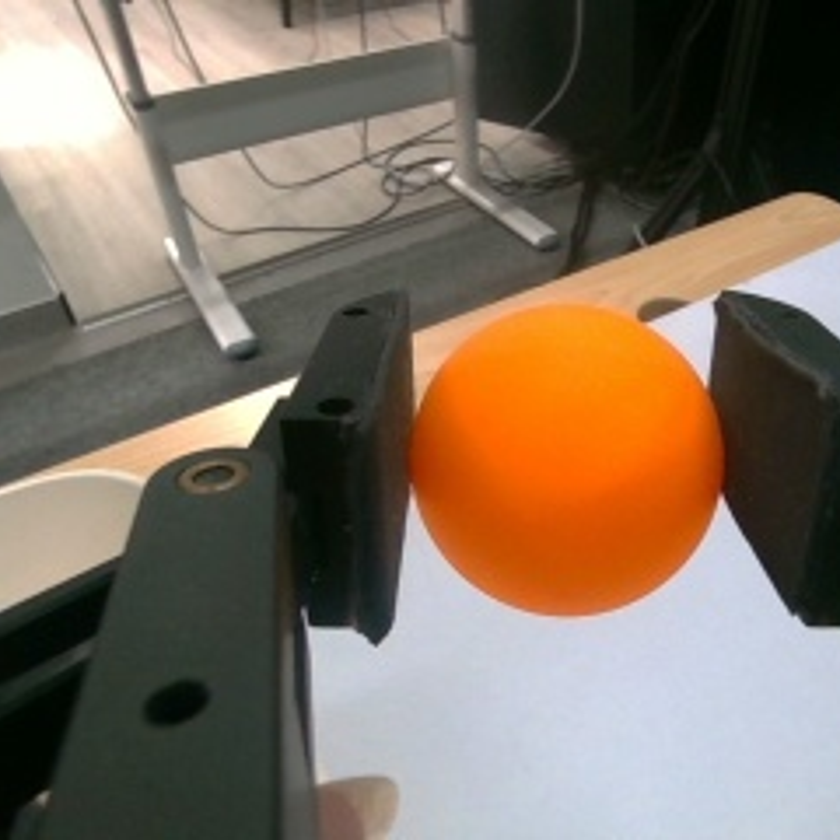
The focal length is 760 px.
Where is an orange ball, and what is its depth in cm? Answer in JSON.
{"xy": [565, 460], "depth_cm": 10.0}
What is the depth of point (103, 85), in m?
2.77
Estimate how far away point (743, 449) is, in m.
0.10
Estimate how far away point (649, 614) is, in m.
0.34
